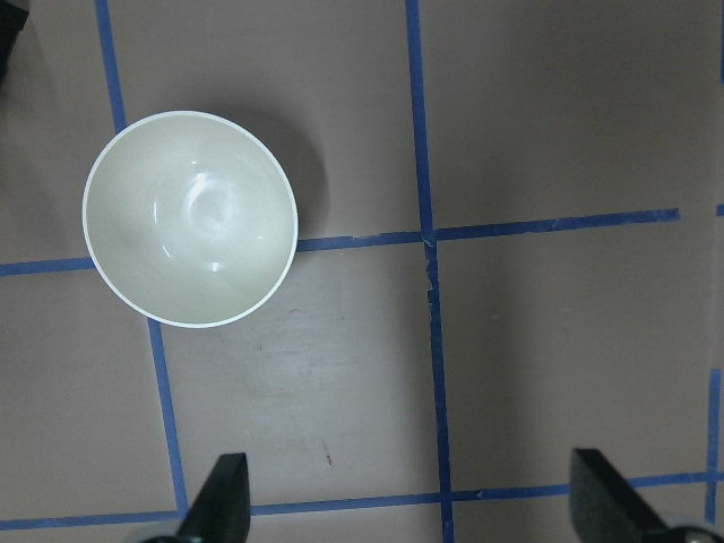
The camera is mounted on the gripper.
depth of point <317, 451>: 47 cm.
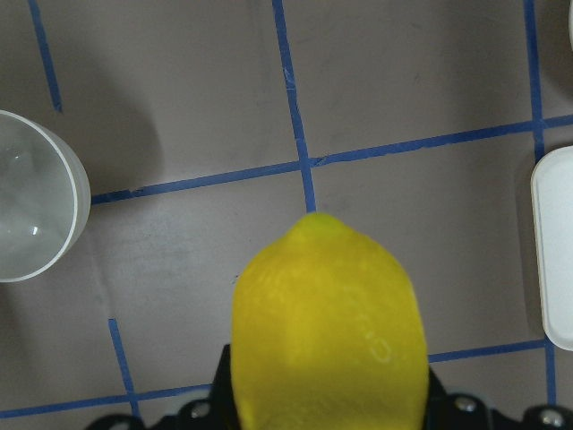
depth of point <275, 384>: 12 cm.
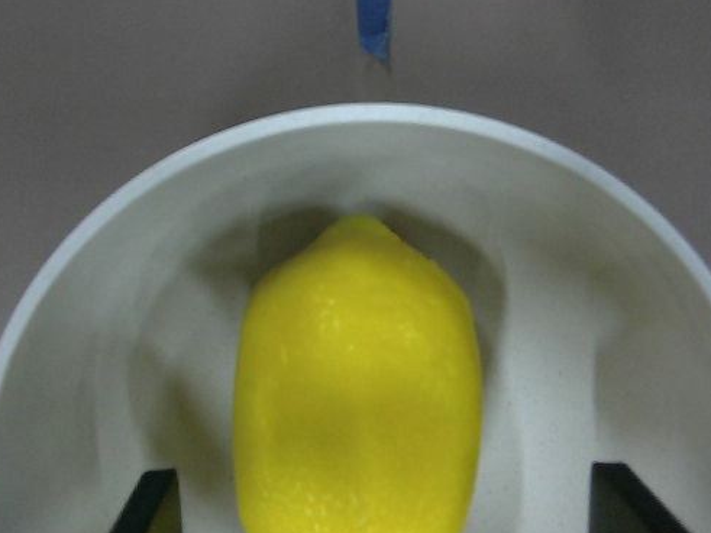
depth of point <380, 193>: 19 cm.
